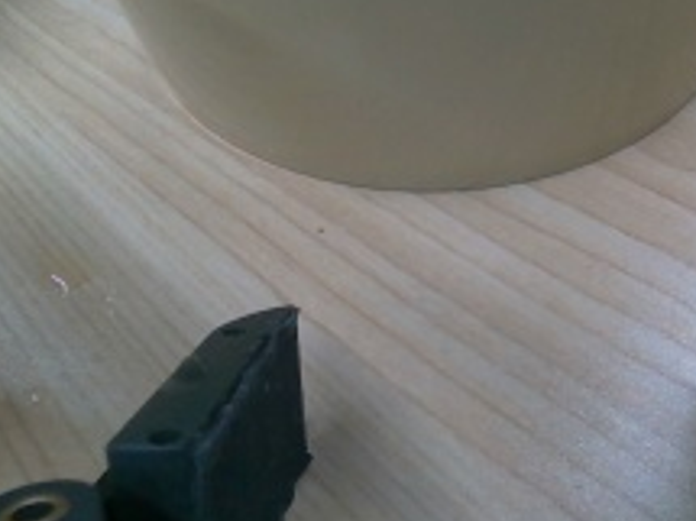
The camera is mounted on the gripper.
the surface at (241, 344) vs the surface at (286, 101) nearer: The surface at (241, 344).
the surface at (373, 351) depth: 114 millimeters.
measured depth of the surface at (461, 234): 124 millimeters.
